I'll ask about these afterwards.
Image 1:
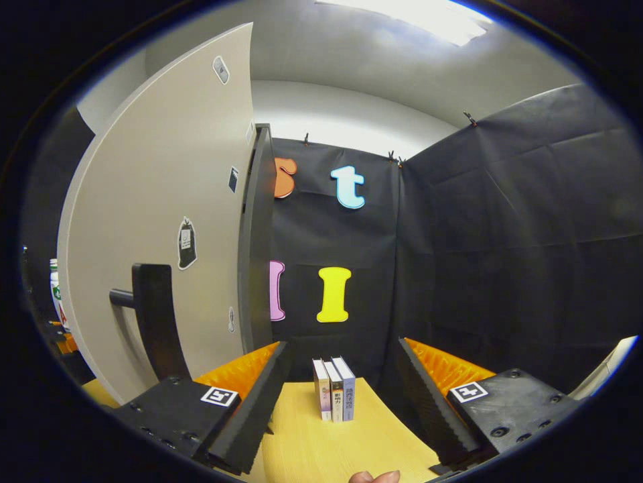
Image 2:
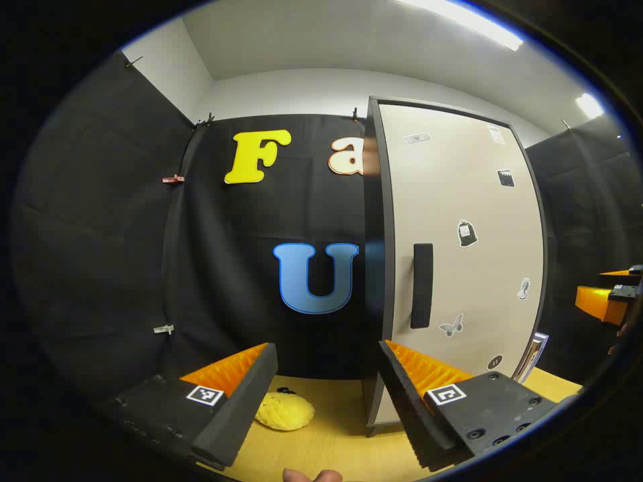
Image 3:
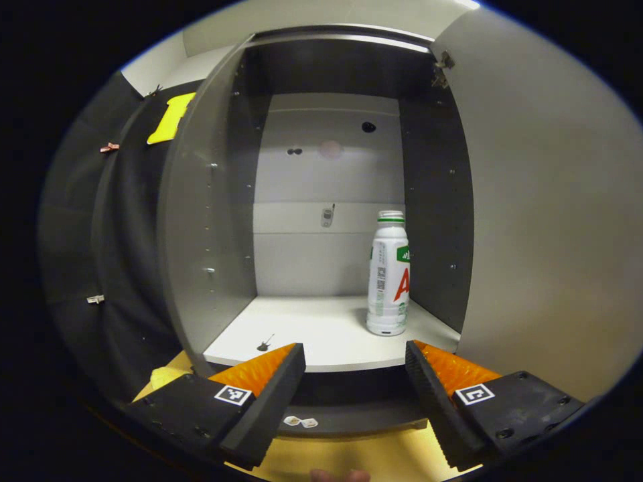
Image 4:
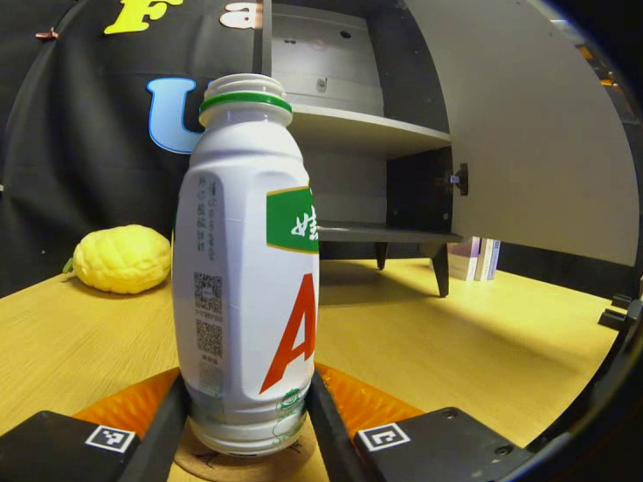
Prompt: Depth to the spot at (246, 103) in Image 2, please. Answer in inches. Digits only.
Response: 38.3

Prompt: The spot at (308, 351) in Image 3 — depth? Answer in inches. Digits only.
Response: 9.4

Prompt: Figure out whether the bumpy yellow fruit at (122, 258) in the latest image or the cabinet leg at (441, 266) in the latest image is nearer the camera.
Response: bumpy yellow fruit

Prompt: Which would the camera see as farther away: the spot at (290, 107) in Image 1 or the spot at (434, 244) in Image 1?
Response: spot at (290, 107) in Image 1

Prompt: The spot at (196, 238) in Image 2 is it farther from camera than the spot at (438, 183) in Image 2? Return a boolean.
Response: True

